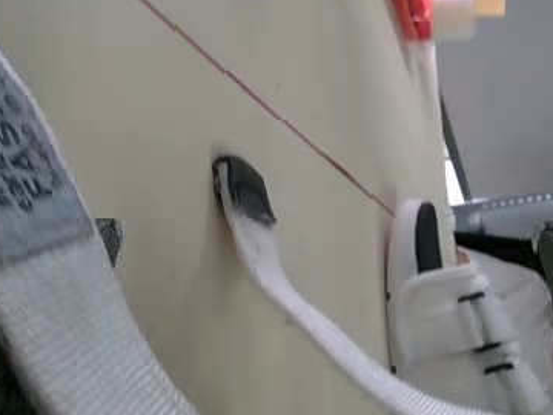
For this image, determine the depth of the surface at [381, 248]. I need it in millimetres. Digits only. 353
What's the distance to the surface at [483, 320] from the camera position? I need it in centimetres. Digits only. 33.5
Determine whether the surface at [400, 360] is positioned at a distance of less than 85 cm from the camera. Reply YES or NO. YES
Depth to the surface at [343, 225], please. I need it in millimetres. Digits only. 283
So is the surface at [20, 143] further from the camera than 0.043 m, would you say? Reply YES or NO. YES
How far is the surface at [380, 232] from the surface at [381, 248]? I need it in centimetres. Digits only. 0.9
